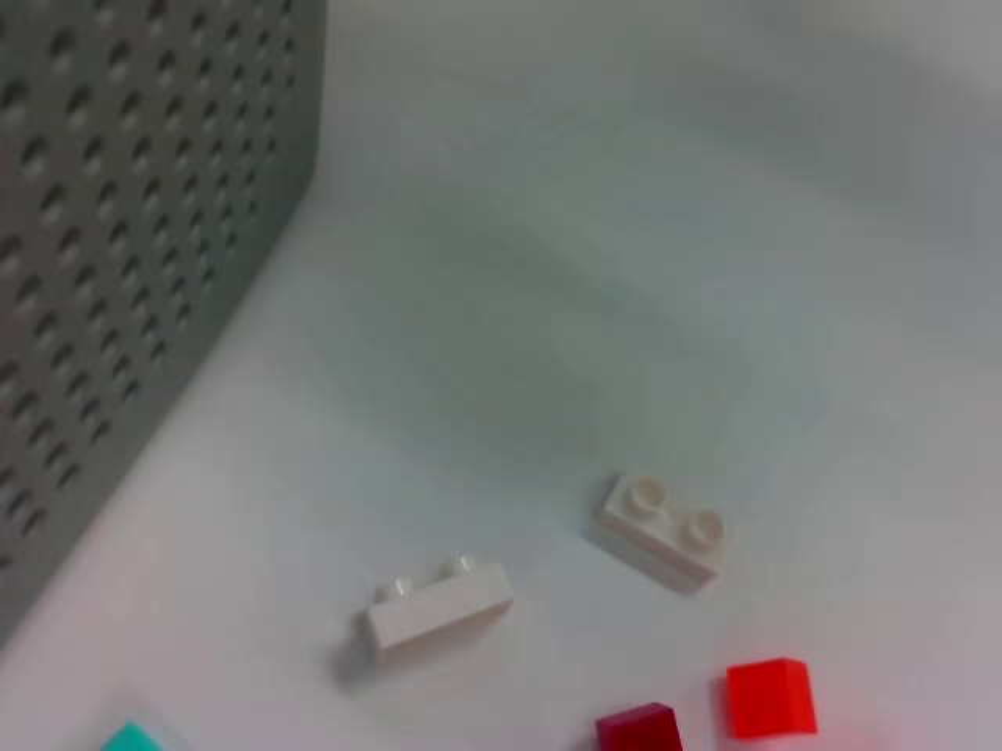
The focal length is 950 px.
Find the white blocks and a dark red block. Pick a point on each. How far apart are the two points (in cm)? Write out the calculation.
White blocks: pixel (439, 606), depth ≈ 20.9 cm
Dark red block: pixel (641, 726), depth ≈ 20.6 cm
Offset in the image plane ≈ 5.0 cm
Depth offset = 20.9 - 20.6 = 0.3 cm
Total distance = √(offset in the image plane² + depth offset²) = √(5.0² + 0.3²) = 5.0 cm
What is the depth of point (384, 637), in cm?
20.3
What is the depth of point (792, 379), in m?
0.265
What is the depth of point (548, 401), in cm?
24.9
